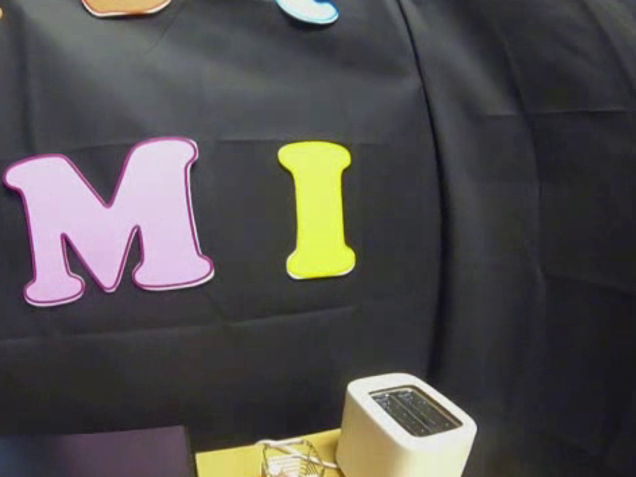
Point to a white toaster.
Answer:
(406, 445)

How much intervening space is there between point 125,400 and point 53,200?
1.491ft

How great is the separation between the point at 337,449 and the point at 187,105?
2.447 feet

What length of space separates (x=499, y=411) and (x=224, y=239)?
2.791ft

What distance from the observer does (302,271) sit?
880 mm

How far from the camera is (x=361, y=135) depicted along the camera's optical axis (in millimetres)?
973

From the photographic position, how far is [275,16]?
3.029ft

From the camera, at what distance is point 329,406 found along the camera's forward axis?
2.962ft

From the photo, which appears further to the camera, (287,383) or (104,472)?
(287,383)

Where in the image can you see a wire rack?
(294, 465)

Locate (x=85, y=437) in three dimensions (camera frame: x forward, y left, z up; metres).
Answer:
(0.390, 0.244, -0.254)

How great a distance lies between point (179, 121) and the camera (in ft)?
2.60

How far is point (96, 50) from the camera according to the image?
727 millimetres

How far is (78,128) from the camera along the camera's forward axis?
702 millimetres

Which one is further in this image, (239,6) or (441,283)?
(441,283)

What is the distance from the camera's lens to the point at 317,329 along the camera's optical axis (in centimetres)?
88.8

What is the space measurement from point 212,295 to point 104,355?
0.24m

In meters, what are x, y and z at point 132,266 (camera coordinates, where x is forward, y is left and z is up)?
(0.732, 0.327, -0.053)

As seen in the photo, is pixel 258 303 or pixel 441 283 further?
pixel 441 283
